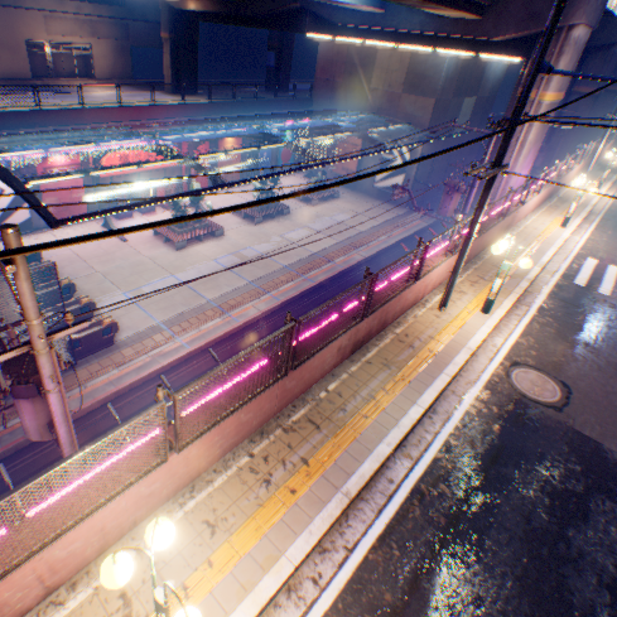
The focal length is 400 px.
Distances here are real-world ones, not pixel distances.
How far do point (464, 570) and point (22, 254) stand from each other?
725 centimetres

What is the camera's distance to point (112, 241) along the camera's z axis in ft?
80.5

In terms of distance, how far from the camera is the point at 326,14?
24.1 metres

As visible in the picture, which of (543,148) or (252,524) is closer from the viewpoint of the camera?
(252,524)

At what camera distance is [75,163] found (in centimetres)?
2371

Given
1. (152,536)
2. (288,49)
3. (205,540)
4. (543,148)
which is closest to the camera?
(152,536)

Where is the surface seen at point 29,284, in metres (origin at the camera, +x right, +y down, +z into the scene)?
(-3.68, -0.32, 5.01)

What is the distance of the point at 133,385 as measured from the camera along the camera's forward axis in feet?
52.1

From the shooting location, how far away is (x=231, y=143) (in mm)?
32771

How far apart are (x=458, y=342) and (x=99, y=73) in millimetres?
47418

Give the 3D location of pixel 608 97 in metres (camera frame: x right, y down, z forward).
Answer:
(28.20, -20.09, 39.67)

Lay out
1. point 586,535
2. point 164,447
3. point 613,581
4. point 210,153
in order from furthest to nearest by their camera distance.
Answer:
point 210,153 > point 586,535 > point 613,581 > point 164,447

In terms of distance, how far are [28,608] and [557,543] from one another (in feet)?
25.2

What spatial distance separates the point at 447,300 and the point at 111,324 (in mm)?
13233

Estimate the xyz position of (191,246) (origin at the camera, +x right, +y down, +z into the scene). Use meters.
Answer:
(-7.69, -4.06, 25.45)

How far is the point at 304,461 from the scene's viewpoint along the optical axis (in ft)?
23.8

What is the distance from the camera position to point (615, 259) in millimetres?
17682

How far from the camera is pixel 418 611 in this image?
5927 mm

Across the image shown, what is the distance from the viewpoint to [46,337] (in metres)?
5.58

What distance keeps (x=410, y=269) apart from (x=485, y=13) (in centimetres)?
1700

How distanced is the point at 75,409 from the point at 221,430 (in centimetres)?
1069

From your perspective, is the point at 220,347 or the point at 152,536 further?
the point at 220,347

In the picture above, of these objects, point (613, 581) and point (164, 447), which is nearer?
point (164, 447)
